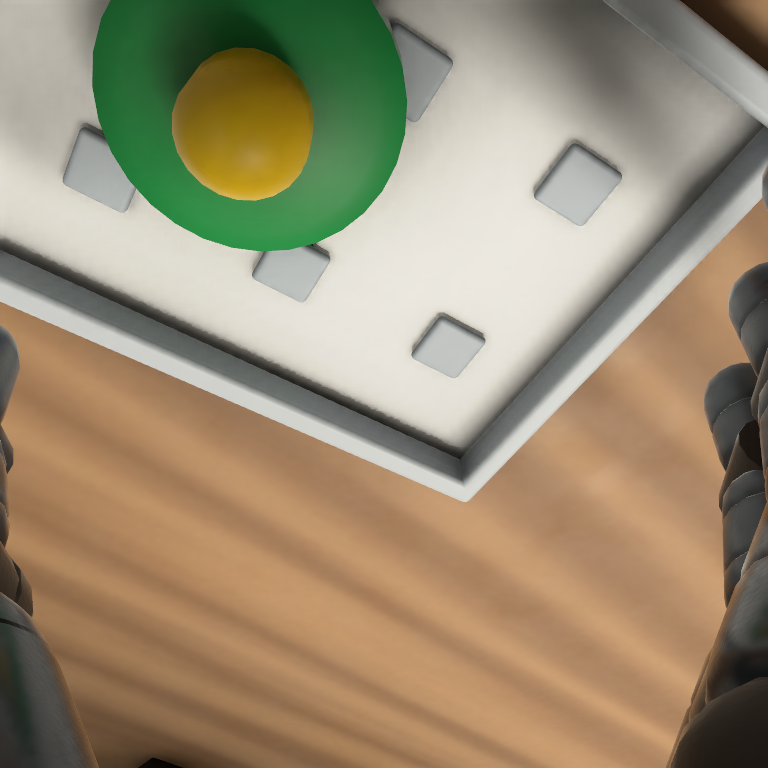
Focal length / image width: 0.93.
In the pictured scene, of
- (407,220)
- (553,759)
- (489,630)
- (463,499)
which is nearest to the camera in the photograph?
(407,220)

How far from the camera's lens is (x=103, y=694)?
331 millimetres

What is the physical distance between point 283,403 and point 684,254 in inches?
4.42

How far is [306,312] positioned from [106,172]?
0.199ft

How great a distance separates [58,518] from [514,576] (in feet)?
0.57

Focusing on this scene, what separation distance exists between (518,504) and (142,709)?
212 millimetres

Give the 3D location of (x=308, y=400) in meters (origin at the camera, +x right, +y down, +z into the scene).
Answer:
(-0.022, 0.005, 0.210)

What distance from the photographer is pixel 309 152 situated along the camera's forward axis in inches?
5.90

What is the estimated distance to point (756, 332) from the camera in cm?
12.0

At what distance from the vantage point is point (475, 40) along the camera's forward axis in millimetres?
158

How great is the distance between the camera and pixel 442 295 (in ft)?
0.64

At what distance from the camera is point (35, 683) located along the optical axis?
7.3 cm

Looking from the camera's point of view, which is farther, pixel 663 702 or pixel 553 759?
pixel 553 759

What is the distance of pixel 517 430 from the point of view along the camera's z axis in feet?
0.69

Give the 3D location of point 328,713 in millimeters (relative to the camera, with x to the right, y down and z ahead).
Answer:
(-27, 157, 344)

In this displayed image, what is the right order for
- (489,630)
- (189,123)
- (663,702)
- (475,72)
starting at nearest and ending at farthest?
(189,123) → (475,72) → (489,630) → (663,702)

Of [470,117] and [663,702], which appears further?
[663,702]

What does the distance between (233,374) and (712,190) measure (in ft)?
0.43

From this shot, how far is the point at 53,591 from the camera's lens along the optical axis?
0.28 metres

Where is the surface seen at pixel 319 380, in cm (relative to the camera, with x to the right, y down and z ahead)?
(-1.9, -0.1, 21.3)

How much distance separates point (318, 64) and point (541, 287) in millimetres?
86

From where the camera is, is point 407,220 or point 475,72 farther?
point 407,220

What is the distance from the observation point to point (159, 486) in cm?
25.0
